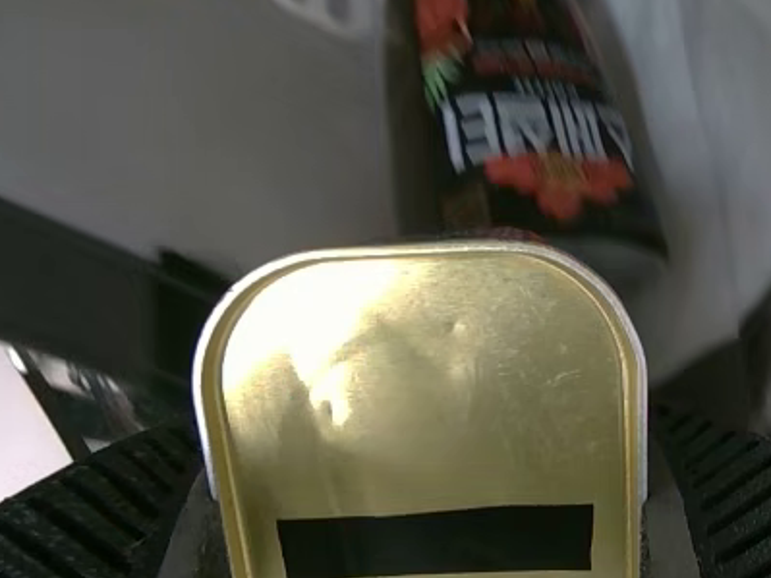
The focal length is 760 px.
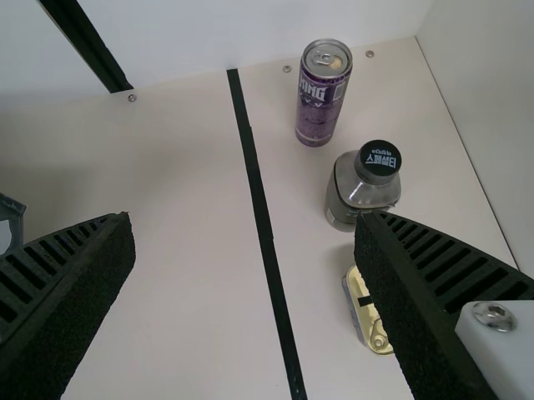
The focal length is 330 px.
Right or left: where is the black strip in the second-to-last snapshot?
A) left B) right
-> B
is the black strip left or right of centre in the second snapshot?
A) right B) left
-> B
